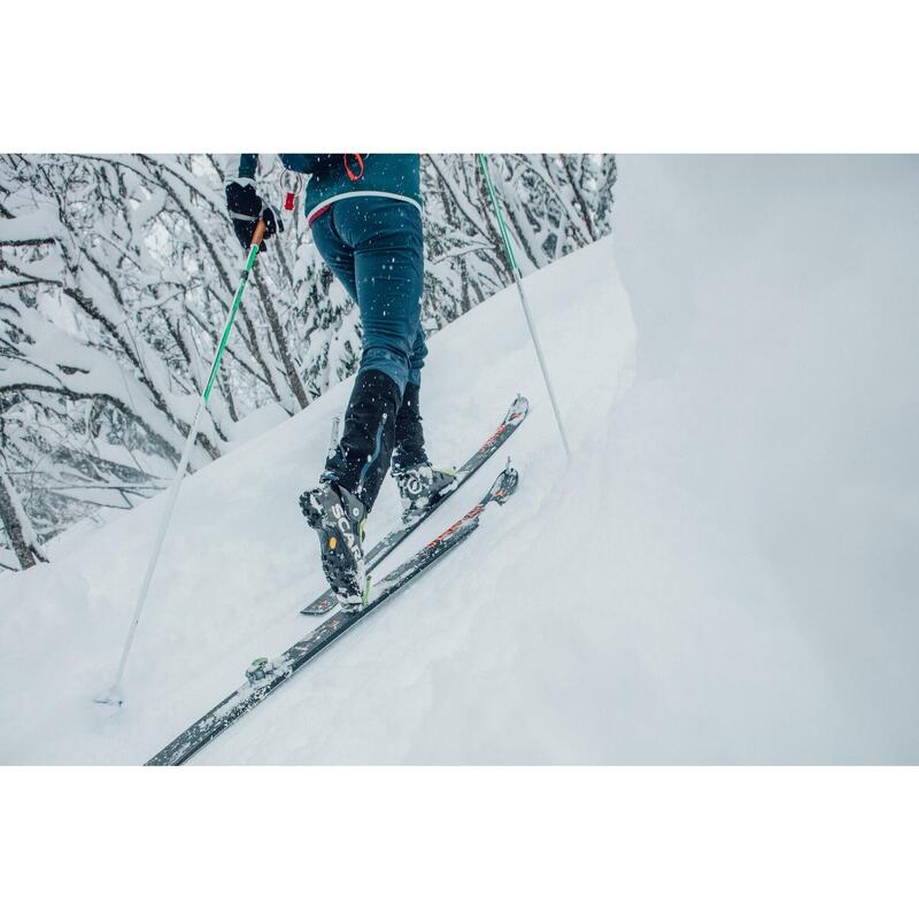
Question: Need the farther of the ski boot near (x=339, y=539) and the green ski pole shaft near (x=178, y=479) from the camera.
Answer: green ski pole shaft

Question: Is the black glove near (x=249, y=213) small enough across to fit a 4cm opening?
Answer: no

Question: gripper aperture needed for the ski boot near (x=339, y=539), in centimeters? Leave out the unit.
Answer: 9.1

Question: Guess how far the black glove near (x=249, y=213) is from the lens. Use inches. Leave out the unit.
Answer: 70.2

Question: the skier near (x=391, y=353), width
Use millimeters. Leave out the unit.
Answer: 456

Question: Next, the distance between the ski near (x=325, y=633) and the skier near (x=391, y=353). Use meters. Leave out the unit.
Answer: 0.645

